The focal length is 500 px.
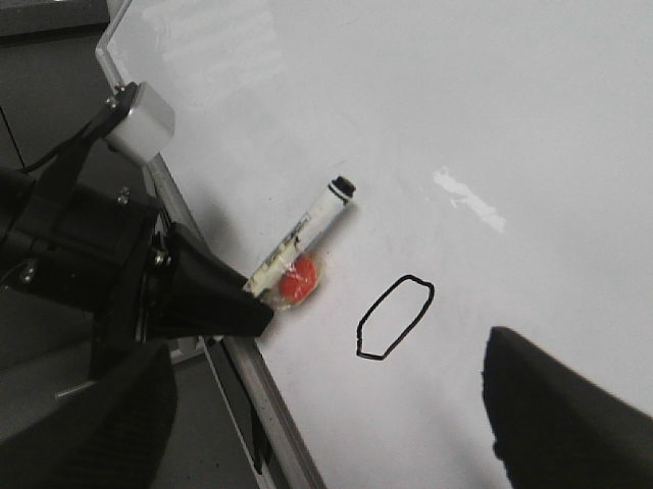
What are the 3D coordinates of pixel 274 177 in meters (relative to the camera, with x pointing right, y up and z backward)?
(-0.040, 0.040, -0.358)

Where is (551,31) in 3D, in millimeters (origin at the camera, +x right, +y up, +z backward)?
(107, 98, -244)

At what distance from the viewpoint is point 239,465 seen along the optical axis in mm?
1141

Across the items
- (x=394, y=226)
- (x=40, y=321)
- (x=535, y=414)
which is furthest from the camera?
(x=40, y=321)

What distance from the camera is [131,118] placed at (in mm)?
223

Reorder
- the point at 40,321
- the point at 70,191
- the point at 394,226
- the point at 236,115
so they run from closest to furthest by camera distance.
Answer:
the point at 70,191 < the point at 394,226 < the point at 236,115 < the point at 40,321

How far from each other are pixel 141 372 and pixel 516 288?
0.587 feet

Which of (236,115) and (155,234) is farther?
(236,115)

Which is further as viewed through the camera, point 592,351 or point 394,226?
point 394,226

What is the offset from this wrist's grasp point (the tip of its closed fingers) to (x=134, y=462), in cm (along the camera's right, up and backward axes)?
(-3.7, -1.1, 2.3)

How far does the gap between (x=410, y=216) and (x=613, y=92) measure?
110 mm

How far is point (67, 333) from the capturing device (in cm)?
129.2

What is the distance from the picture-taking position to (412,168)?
28.1 centimetres

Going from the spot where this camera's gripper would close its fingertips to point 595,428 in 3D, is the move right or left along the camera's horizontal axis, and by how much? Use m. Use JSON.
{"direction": "right", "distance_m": 0.038}

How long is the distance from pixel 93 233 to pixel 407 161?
0.169m

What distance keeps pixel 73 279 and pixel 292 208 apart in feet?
0.468

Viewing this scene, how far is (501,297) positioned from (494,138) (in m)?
0.080

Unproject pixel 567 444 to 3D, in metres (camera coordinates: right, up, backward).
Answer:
(0.039, -0.034, -0.082)

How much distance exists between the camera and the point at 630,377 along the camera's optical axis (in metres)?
0.192

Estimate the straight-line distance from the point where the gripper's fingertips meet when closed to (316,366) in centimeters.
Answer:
18.3

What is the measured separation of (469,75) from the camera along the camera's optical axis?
0.269 metres

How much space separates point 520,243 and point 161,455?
180 millimetres

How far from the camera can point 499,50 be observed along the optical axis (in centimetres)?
26.1

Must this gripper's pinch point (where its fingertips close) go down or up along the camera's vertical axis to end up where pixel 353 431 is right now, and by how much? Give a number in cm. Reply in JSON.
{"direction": "down", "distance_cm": 7.4}

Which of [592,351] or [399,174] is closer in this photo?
[592,351]

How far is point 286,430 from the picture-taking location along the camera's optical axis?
0.970 ft

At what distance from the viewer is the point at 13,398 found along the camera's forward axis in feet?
3.991
